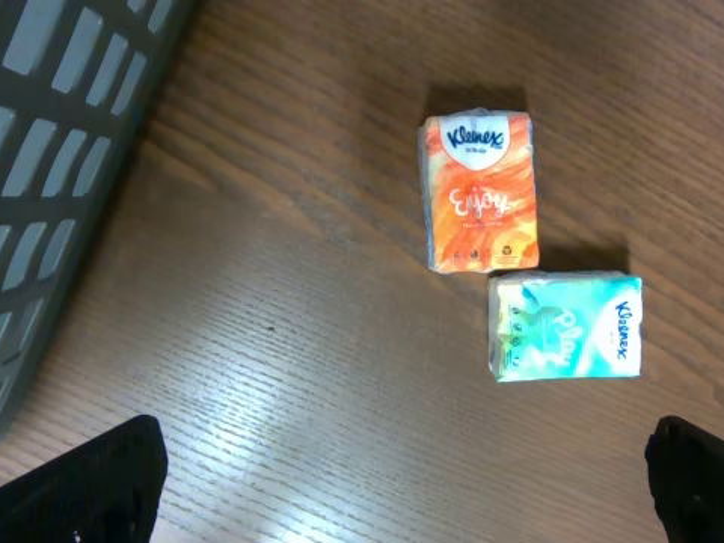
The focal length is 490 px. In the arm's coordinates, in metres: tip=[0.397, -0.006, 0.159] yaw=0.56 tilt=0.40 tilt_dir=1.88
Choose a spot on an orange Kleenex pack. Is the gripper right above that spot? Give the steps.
Orange Kleenex pack: at (477, 142)
Going straight down, the gripper lands at: (366, 315)
Offset right in the picture: about 0.050 m
Offset up in the picture: about 0.085 m
Picture right, in the arm's axes = (cos(yaw), sin(yaw)) = (cos(0.56), sin(0.56)) = (0.847, 0.531)
Picture up, in the arm's axes = (-sin(yaw), cos(yaw)) = (-0.531, 0.847)
Move = offset right * picture right + offset up * picture up = 0.050 * (0.847, 0.531) + 0.085 * (-0.531, 0.847) = (-0.003, 0.099) m
Target = tip + move = (0.397, -0.006) + (-0.003, 0.099) = (0.394, 0.093) m
Length of the move = sqrt((-0.003)^2 + 0.099^2) = 0.099 m
Lined up (within 0.02 m)? 0.099 >= 0.02, so no
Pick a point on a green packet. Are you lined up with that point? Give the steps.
Green packet: at (564, 315)
Going straight down, the gripper lands at: (366, 315)
Offset right in the picture: about 0.094 m
Offset up in the picture: about 0.003 m
Picture right, in the arm's axes = (cos(yaw), sin(yaw)) = (cos(0.56), sin(0.56)) = (0.847, 0.531)
Picture up, in the arm's axes = (-sin(yaw), cos(yaw)) = (-0.531, 0.847)
Move = offset right * picture right + offset up * picture up = 0.094 * (0.847, 0.531) + 0.003 * (-0.531, 0.847) = (0.078, 0.052) m
Target = tip + move = (0.397, -0.006) + (0.078, 0.052) = (0.475, 0.046) m
Length of the move = sqrt(0.078^2 + 0.052^2) = 0.094 m
Lined up (within 0.02 m)? 0.094 >= 0.02, so no
